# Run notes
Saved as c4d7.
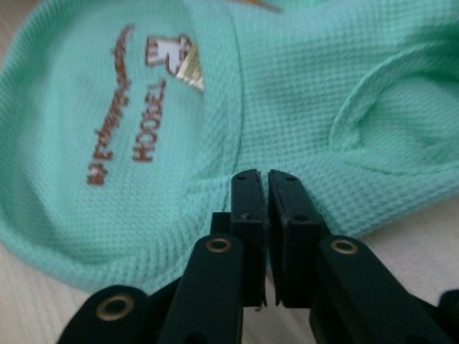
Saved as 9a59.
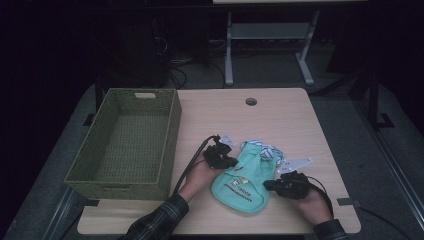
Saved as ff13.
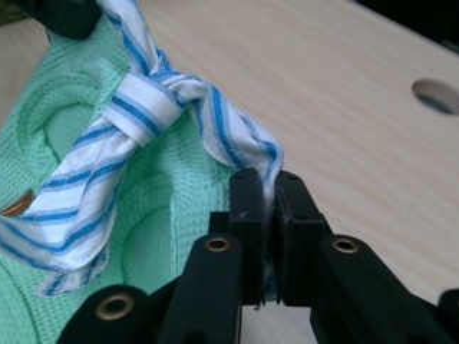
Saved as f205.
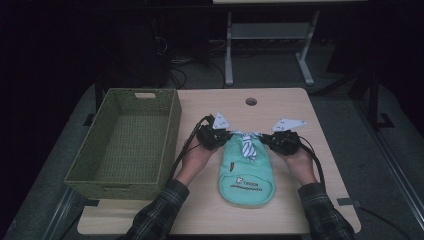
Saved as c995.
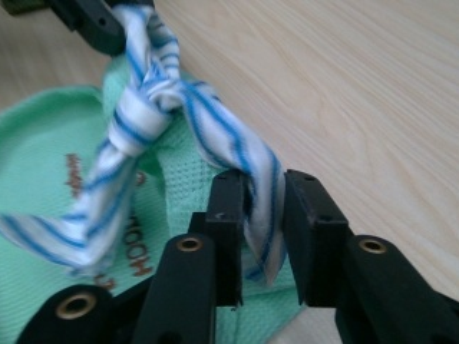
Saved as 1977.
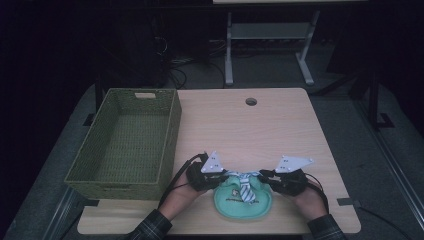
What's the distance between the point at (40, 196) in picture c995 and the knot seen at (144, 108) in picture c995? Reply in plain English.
The distance from the point at (40, 196) in picture c995 to the knot seen at (144, 108) in picture c995 is 110 mm.

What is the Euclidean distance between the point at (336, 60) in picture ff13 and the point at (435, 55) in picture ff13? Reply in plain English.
The real-world distance between the point at (336, 60) in picture ff13 and the point at (435, 55) in picture ff13 is approximately 113 mm.

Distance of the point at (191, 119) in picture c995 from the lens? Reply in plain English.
The distance between the lens and the point at (191, 119) in picture c995 is 91 mm.

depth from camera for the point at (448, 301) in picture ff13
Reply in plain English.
In camera coordinates, the point at (448, 301) in picture ff13 has a depth of 54 mm.

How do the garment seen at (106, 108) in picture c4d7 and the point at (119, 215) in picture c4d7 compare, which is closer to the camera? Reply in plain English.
From the camera's viewpoint, the closer of the garment seen at (106, 108) in picture c4d7 and the point at (119, 215) in picture c4d7 is the point at (119, 215) in picture c4d7.

